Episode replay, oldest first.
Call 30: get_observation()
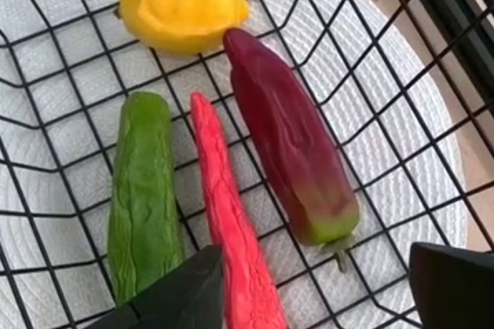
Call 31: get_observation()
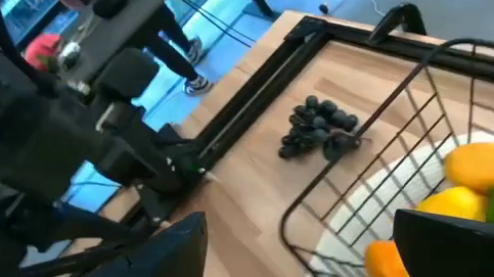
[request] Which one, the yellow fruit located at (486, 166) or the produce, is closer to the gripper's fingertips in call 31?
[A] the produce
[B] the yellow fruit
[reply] [A] the produce
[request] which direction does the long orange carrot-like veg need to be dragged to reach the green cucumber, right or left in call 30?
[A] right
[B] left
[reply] [B] left
